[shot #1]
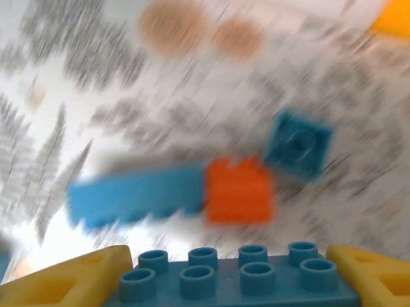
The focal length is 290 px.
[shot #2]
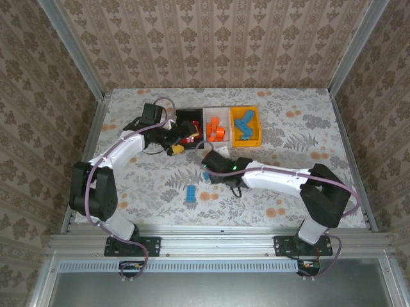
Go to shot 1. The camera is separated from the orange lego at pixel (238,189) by 143 millimetres.
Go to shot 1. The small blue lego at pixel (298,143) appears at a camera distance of 154 millimetres.
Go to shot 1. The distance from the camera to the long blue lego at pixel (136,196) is 135 millimetres.
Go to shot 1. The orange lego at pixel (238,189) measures 34 millimetres across.
